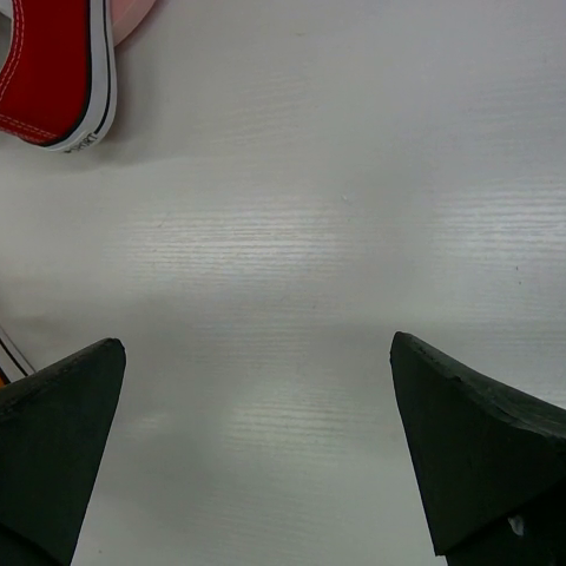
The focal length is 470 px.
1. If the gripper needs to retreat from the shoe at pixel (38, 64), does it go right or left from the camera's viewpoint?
right
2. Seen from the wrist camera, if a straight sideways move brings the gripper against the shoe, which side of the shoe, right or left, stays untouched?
left
